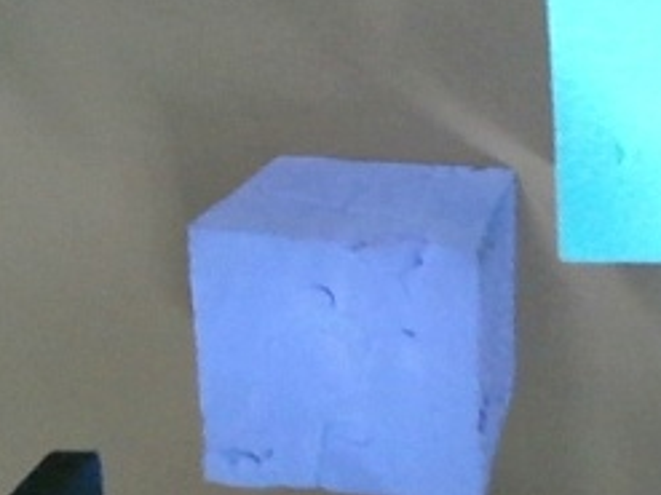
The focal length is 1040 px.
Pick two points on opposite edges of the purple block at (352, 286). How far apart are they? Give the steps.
Actual size: about 7.8 cm
Opposite edges: (341, 493), (359, 162)
Apparent size = sqrt((359 - 341)^2 + (493 - 162)^2) = 331 px
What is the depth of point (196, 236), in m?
0.212
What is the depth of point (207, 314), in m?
0.216
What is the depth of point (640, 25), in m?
0.187
